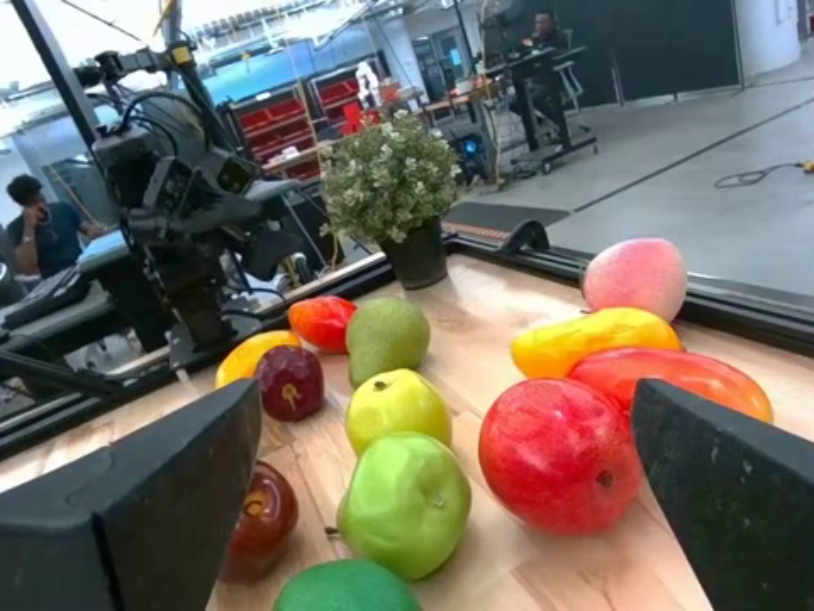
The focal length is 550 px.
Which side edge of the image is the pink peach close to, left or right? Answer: Right
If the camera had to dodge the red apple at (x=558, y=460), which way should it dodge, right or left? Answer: Left
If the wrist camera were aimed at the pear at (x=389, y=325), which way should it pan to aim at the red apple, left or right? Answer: Right
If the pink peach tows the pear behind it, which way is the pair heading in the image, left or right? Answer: Right
